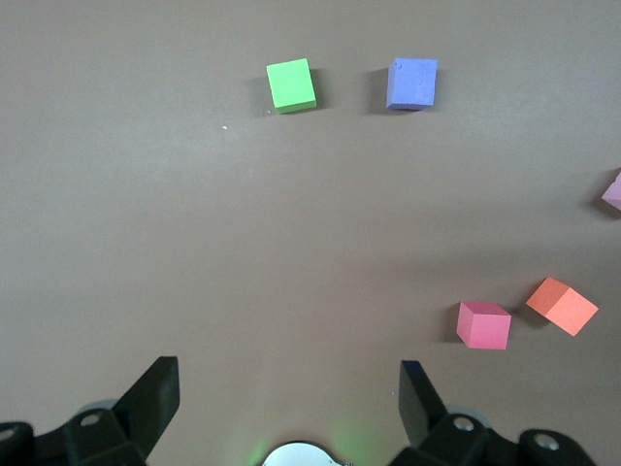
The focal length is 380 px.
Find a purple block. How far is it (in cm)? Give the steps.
Location: (410, 75)
Edges: (410, 109), (413, 59)
Size in pixels = √((413 − 410)² + (109 − 59)²) = 50 px
True size ≈ 6.9 cm
Depth = focal length × true size ÷ size in pixels = 380 × 6.9 ÷ 50 = 52.4 cm
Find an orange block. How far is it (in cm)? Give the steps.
Location: (557, 301)
Edges: (552, 320), (573, 289)
Size in pixels = √((573 − 552)² + (320 − 289)²) = 37 px
True size ≈ 5.9 cm
Depth = focal length × true size ÷ size in pixels = 380 × 5.9 ÷ 37 = 60.6 cm
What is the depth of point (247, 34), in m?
0.587
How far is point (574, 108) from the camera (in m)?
0.596
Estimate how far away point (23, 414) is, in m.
0.717
